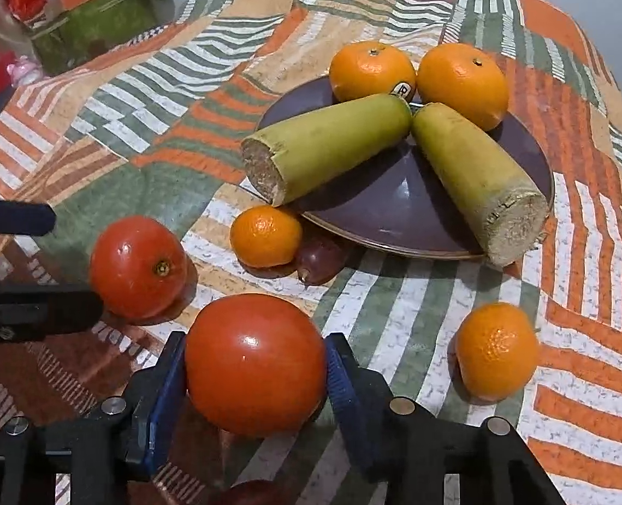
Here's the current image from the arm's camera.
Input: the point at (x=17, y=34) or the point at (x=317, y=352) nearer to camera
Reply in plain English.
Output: Should be the point at (x=317, y=352).
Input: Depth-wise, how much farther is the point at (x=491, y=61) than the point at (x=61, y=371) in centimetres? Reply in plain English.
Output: About 5.9 centimeters further away.
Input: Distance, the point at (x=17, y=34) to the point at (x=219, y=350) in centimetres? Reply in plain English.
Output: It comes to 178.3 centimeters.
